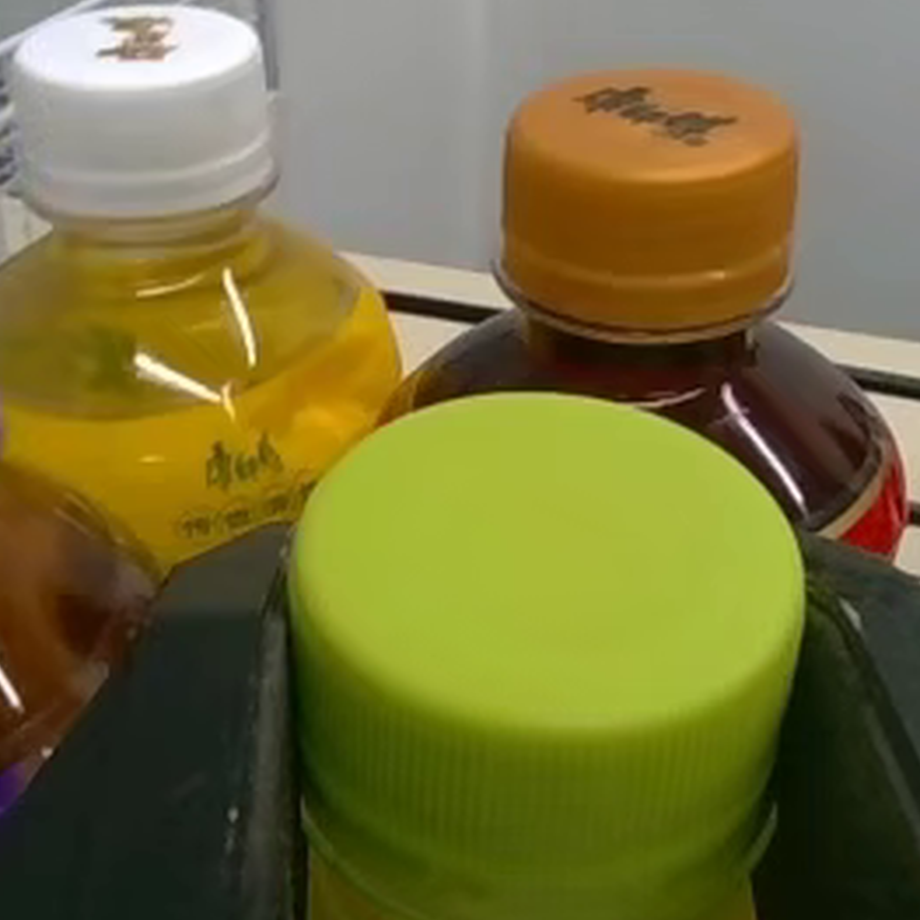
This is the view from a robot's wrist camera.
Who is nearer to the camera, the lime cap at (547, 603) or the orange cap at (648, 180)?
Going with the lime cap.
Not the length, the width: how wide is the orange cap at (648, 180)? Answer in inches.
Around 1.1 in, I'd say.
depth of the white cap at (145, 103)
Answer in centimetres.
That's 15.6 cm.
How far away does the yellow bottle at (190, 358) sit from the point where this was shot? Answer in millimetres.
Roughly 170 mm from the viewpoint.
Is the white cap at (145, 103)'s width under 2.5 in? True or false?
true
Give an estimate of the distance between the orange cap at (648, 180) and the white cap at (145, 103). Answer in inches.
It's about 2.3 in.
